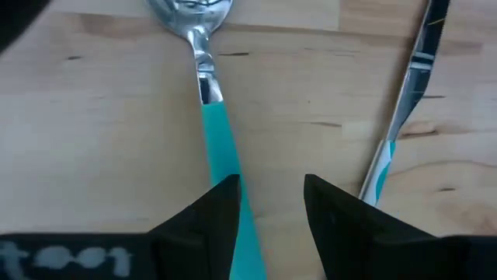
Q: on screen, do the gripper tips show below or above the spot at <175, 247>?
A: above
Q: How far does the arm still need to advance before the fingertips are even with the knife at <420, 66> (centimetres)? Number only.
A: 4.1
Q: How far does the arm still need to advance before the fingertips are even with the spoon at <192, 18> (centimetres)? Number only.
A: 1.5
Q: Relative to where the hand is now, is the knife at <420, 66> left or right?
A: right
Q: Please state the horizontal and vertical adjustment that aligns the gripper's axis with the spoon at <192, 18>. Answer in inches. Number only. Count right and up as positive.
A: -1.3, 2.7
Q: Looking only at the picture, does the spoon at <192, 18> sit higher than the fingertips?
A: yes
